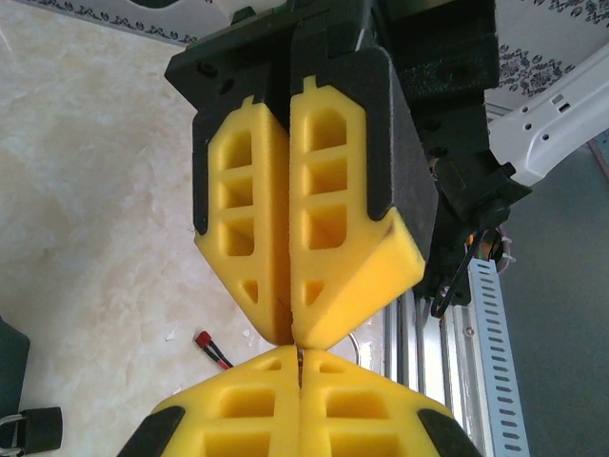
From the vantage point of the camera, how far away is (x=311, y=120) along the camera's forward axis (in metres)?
0.091

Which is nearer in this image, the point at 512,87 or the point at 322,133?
the point at 322,133

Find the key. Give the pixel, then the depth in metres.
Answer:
(300, 362), 0.084 metres

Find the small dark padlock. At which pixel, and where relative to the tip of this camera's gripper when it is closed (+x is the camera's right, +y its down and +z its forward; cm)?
[38, 429], offset (-19.7, 11.6, 18.6)

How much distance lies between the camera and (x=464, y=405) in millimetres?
383

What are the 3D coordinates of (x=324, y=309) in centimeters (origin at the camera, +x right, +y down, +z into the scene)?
(0.6, 1.8, 8.6)

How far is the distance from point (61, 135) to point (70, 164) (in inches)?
1.88

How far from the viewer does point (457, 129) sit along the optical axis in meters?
0.125

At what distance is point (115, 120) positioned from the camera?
48.1 cm

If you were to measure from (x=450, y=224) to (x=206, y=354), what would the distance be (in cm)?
30.2

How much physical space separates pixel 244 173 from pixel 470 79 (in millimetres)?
74

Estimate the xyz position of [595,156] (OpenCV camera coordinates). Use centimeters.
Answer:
(52.6, -13.3, 65.5)

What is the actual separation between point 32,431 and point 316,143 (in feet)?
1.057

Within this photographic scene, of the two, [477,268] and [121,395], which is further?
[477,268]

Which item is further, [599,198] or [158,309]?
[599,198]

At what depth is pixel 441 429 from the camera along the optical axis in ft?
0.189

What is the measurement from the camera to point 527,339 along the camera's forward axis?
438 mm

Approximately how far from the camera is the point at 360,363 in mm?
382

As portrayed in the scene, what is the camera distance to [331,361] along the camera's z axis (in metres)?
0.083
